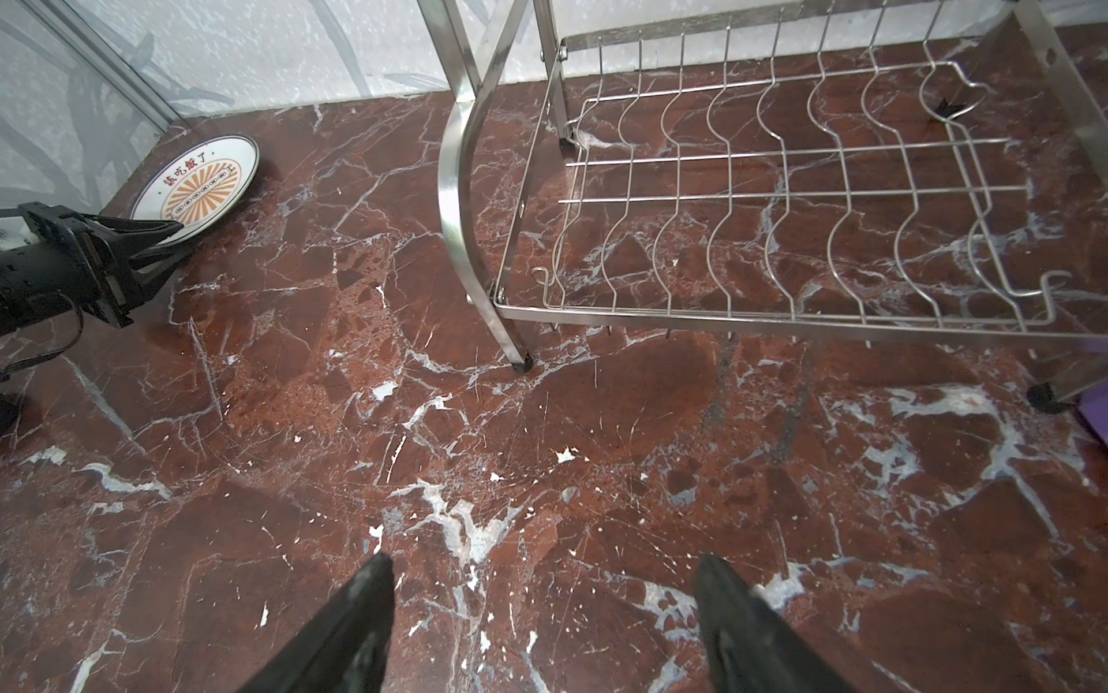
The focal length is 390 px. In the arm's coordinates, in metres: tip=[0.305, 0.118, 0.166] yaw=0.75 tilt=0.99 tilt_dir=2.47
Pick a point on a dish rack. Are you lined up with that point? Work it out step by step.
Dish rack: pixel (782, 212)
Going straight down, the gripper lands at: (595, 577)
Offset right in the image ≈ 0.166 m
Offset up in the image ≈ 0.234 m
Image right, in the arm's axes = (cos(yaw), sin(yaw)) = (cos(0.75), sin(0.75)) = (0.732, 0.682)
Image up, in the arm's axes = (-sin(yaw), cos(yaw)) = (-0.682, 0.732)
Move = offset right × image right + offset up × image up = 0.166 × (0.732, 0.682) + 0.234 × (-0.682, 0.732) = (-0.038, 0.285) m
Target = tip + move = (0.305, 0.118) + (-0.038, 0.285) = (0.267, 0.403) m
Distance to move = √((-0.038)² + 0.285²) = 0.288 m
Lined up (within 0.02 m)? 0.288 ≥ 0.02, so no
